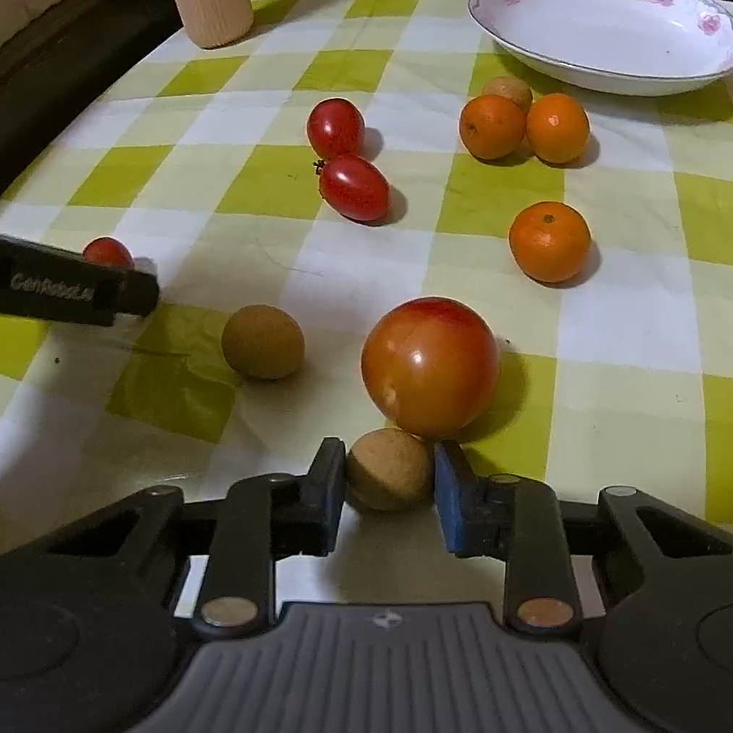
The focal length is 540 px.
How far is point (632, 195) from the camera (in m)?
0.23
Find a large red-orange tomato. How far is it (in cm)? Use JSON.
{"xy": [431, 365], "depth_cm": 15.5}
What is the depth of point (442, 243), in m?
0.23
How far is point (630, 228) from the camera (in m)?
0.22
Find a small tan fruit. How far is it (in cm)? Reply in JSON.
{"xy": [389, 470], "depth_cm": 14.3}
